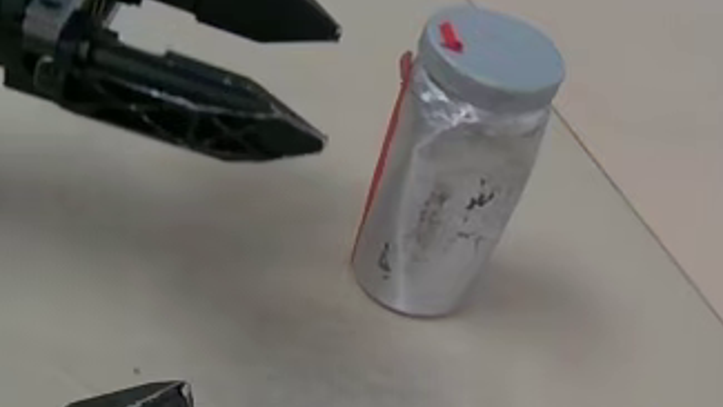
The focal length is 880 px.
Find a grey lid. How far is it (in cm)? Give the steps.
Position in the image: (490, 58)
Opposite edges: (421, 36), (558, 82)
Apparent size = √((558 - 421)² + (82 - 36)²) = 145 px
True size ≈ 4.8 cm
Distance = focal length · true size / apparent size = 880 · 4.8 / 145 = 29.1 cm
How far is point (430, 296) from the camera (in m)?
0.349
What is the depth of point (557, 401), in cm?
34.3
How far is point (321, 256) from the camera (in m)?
0.363
